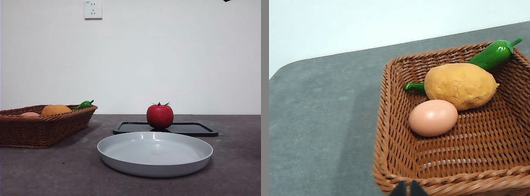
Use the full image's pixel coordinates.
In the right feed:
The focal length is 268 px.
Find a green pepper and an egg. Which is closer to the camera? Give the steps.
Green pepper: pixel (493, 54), depth ≈ 38.0 cm
Egg: pixel (433, 117), depth ≈ 31.0 cm
Compare the depths: 31.0 < 38.0
Closer to the camera: egg
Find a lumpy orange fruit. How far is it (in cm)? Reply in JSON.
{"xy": [461, 85], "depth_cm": 33.4}
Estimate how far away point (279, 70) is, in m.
0.67
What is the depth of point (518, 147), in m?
0.30
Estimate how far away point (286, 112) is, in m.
0.47
